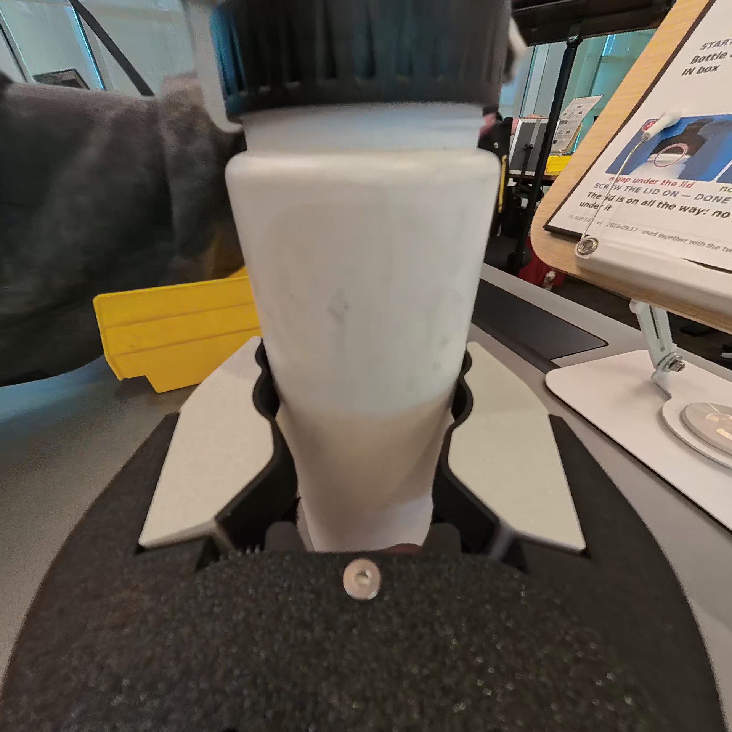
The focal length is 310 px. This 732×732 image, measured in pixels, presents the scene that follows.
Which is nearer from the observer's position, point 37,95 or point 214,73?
point 214,73

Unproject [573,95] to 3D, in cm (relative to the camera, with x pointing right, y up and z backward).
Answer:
(298.0, 389.6, -441.7)

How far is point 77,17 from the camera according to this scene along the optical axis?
3211 mm

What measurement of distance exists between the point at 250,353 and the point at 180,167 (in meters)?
0.176

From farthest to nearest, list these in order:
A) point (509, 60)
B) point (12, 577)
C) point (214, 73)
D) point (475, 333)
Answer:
1. point (475, 333)
2. point (12, 577)
3. point (214, 73)
4. point (509, 60)

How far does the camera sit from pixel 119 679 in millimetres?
39

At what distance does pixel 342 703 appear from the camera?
0.124 feet

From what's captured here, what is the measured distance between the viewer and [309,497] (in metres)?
0.127

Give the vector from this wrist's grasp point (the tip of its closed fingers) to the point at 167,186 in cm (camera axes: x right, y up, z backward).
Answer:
(-13.6, 11.3, -6.8)

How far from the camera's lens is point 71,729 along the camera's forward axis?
3.6 cm

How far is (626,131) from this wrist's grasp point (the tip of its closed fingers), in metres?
0.247

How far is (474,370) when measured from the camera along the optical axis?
0.343 feet

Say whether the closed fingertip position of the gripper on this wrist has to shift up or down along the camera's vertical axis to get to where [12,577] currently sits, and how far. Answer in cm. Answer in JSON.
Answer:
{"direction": "down", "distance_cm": 12.3}

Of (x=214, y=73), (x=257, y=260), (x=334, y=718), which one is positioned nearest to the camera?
(x=334, y=718)

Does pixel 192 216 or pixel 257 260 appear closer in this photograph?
pixel 257 260

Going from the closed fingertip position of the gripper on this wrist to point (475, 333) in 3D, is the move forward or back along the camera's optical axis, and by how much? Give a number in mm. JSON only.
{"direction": "forward", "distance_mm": 236}

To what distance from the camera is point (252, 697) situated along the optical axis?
1.50 inches

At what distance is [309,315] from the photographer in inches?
2.90

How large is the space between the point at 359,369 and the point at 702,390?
360 millimetres

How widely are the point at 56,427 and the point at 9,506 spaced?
2.90 inches

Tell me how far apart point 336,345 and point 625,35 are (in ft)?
22.657

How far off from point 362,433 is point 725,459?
28.0cm

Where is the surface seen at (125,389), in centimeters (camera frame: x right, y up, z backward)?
(-22.9, -2.3, -29.3)

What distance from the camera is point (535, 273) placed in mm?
2162

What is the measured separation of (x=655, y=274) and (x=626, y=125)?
131 millimetres

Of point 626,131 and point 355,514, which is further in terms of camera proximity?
point 626,131

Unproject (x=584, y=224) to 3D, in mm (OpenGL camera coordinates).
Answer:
(155, 100, -218)
